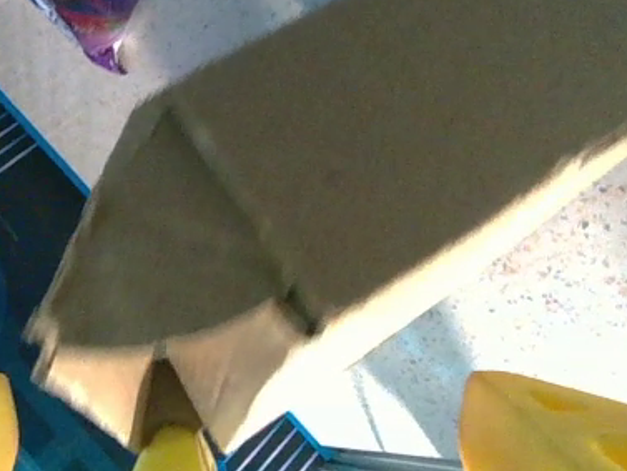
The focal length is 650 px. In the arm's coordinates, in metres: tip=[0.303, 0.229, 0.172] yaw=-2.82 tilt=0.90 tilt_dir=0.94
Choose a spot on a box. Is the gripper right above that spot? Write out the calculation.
Box: pixel (315, 187)
Going straight down, the gripper lands at: (300, 342)
Offset right in the image ≈ -0.013 m, ignoring height (the point only appears right of the landing spot because of the viewpoint)
Offset up in the image ≈ 0.013 m
Image right, in the arm's axes = (cos(yaw), sin(yaw)) = (cos(-2.82), sin(-2.82)) = (-0.949, -0.316)
Image up, in the arm's axes = (-sin(yaw), cos(yaw)) = (0.316, -0.949)
Move = offset right * image right + offset up * image up = -0.013 * (-0.949, -0.316) + 0.013 * (0.316, -0.949) = (0.016, -0.008) m
New position = tip + move = (0.303, 0.229) + (0.016, -0.008) = (0.319, 0.221) m
Distance to move = sqrt(0.016^2 + (-0.008)^2) = 0.018 m
Lined up (within 0.02 m)? 0.018 < 0.02, so yes
